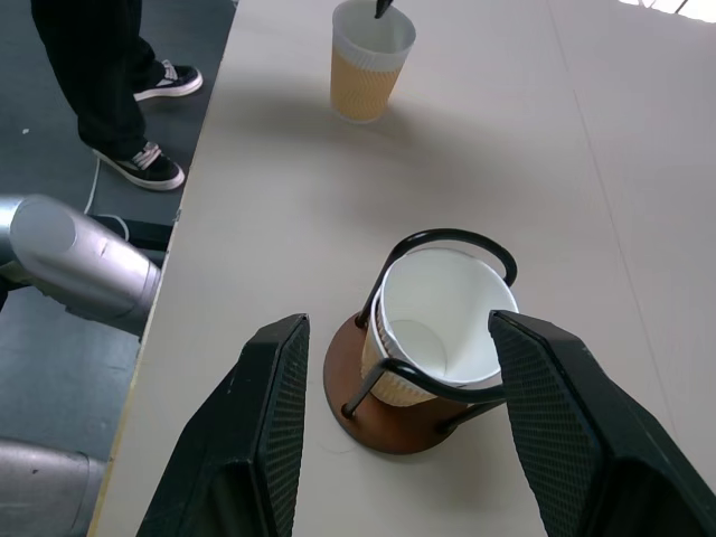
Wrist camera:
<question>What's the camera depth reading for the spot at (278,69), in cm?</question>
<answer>41.1 centimetres</answer>
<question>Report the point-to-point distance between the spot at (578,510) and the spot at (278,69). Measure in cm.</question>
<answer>42.4 centimetres</answer>
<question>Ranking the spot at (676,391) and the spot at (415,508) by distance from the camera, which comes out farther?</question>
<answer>The spot at (676,391)</answer>
